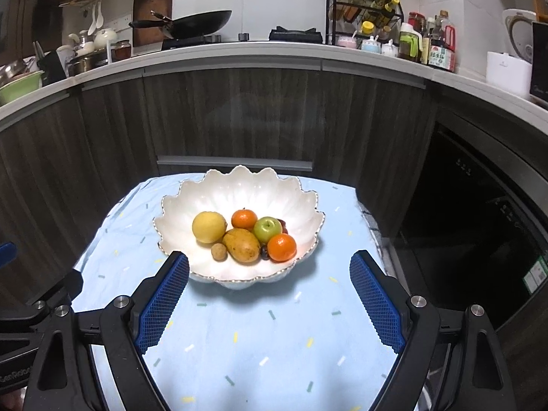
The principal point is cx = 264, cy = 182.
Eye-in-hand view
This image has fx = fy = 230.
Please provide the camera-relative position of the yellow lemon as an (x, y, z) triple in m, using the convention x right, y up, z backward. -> (-0.098, -0.061, -0.368)
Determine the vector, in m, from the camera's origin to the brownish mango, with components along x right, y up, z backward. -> (-0.039, -0.085, -0.349)
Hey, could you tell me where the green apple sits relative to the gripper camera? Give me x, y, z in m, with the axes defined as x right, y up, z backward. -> (-0.002, -0.064, -0.372)
